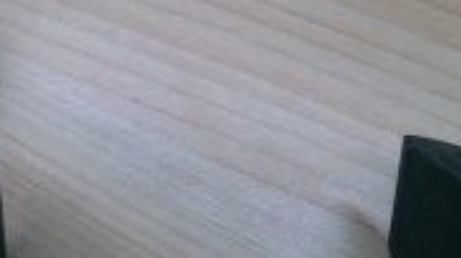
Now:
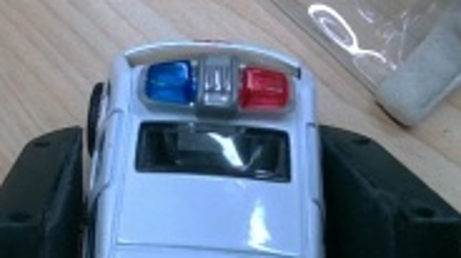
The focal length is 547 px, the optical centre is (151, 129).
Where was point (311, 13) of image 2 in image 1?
out of view
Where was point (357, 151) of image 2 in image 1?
on the gripper
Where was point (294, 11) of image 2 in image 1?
out of view
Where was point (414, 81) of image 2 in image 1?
out of view
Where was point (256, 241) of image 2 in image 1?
out of view
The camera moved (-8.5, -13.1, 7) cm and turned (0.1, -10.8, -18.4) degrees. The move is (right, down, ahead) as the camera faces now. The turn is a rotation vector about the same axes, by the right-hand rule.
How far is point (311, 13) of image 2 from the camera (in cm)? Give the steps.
In image 1: out of view, so can't triangulate
Depth: about 13.7 cm
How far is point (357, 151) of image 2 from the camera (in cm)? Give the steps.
In image 1: it moves with the camera, so can't triangulate
Depth: about 8.3 cm
